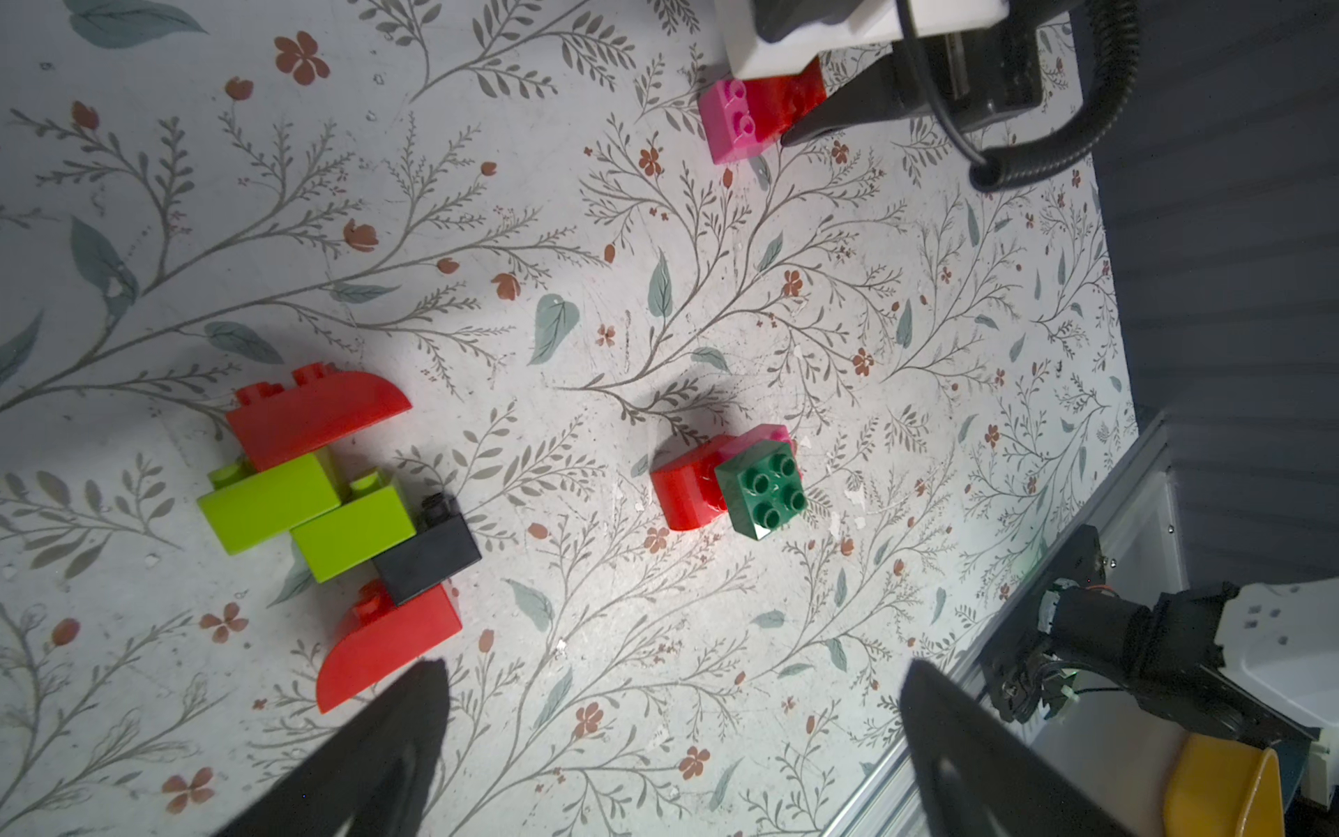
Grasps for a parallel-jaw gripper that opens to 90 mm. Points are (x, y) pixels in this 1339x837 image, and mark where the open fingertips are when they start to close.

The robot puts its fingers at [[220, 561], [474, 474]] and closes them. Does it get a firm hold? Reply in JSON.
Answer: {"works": true}

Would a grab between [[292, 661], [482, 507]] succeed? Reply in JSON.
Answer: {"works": true}

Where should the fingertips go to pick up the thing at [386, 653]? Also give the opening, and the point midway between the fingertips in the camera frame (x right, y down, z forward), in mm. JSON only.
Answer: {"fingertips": [[225, 575], [462, 461]], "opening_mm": 82, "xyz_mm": [-118, 34, 177]}

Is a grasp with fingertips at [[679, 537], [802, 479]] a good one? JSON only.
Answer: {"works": true}

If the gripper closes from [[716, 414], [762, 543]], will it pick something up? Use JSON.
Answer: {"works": true}

